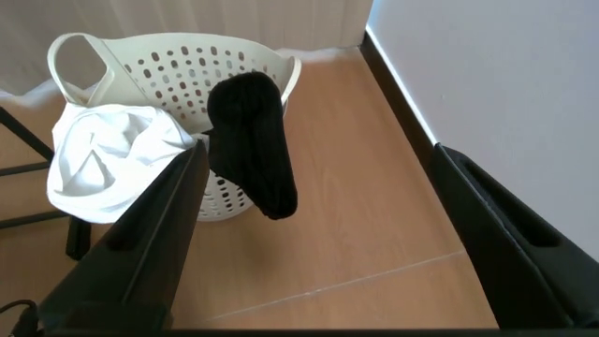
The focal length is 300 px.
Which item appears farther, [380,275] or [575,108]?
[380,275]

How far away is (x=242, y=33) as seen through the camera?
1.02m

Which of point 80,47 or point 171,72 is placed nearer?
point 171,72

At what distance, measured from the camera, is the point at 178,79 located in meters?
0.78

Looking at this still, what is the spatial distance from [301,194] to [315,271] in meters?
0.21

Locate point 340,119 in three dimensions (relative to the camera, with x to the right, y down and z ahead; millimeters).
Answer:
(134, -159, 1015)

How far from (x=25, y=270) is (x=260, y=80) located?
2.411 ft

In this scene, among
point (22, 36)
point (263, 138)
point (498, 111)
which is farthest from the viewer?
point (22, 36)

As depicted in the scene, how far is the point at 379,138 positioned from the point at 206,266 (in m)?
0.63

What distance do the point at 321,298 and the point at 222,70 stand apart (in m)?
0.61

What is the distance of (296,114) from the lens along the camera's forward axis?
3.329ft

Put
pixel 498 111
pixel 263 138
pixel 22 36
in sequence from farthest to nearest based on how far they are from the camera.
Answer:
pixel 22 36
pixel 498 111
pixel 263 138

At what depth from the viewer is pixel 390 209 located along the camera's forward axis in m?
0.85

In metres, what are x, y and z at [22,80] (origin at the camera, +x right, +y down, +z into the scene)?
(-0.867, -0.271, 0.947)

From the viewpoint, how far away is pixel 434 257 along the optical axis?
784 millimetres

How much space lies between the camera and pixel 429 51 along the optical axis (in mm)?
830

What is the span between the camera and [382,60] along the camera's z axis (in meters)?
1.06

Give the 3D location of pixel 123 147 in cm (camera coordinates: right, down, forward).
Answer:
(-31.5, -3.6, 54.3)

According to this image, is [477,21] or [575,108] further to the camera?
[477,21]

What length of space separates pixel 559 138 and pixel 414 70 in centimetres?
45.7

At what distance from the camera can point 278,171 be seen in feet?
1.55

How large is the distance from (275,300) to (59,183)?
49.1 centimetres

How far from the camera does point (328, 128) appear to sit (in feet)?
3.25
